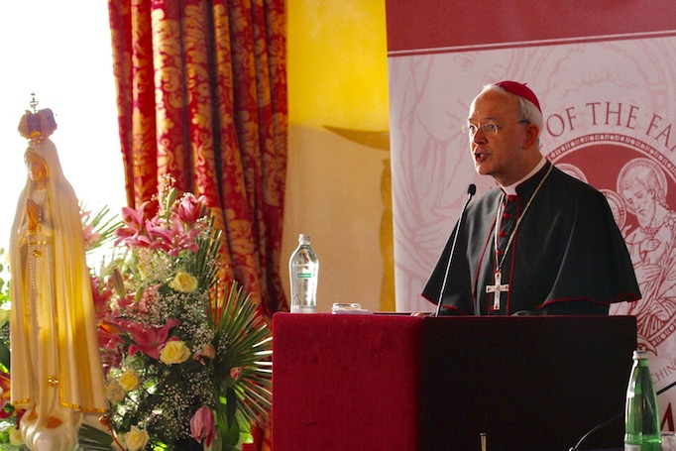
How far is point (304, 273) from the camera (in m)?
8.969
